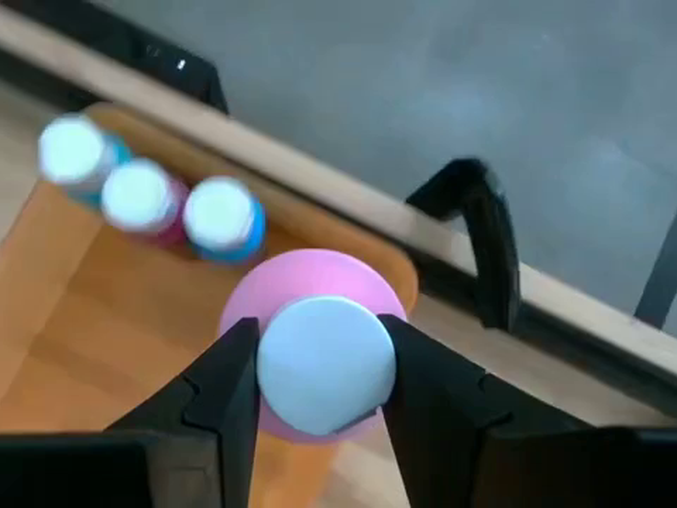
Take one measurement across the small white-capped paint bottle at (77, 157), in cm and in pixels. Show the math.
Real size ≈ 2.8 cm
Edges: (59, 185), (98, 127)
Apparent size = √((98 - 59)² + (185 - 127)²) = 70 px
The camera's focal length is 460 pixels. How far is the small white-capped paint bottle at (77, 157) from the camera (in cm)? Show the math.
Distance from the camera = focal length · real size / apparent size = 460 · 2.8 / 70 = 18.4 cm
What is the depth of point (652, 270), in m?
1.037
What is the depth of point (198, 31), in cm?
114.0
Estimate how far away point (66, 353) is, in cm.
27.5
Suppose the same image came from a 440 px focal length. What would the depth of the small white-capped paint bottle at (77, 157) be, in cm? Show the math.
Distance from the camera = focal length · real size / apparent size = 440 · 2.8 / 70 = 17.6 cm
